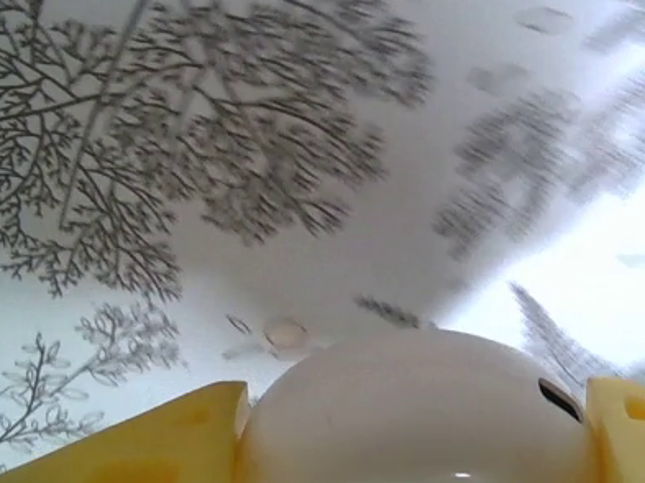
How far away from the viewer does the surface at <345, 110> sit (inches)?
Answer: 3.8
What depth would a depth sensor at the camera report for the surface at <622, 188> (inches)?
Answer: 3.9
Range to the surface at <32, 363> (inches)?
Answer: 5.2
